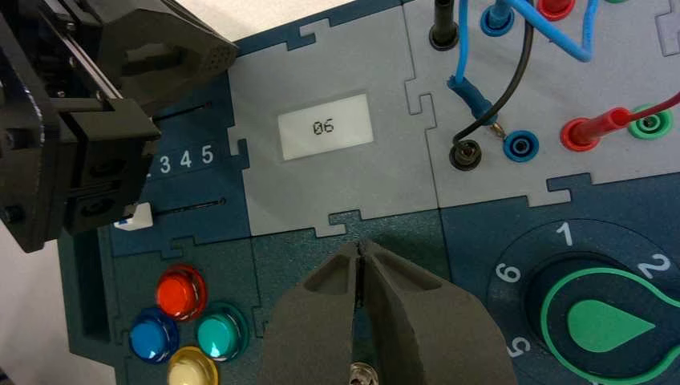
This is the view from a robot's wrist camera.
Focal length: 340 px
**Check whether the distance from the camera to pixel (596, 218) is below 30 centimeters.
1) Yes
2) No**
1) Yes

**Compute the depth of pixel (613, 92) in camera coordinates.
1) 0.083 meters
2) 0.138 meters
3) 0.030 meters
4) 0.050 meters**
2) 0.138 meters

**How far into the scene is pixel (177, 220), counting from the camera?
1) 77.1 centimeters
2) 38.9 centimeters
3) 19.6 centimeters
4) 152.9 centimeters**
3) 19.6 centimeters

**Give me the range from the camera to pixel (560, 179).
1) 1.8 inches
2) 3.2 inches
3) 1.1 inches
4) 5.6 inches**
4) 5.6 inches

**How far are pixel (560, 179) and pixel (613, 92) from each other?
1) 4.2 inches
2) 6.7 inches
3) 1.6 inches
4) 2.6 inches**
3) 1.6 inches

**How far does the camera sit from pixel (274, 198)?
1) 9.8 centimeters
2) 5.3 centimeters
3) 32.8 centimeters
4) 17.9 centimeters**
4) 17.9 centimeters

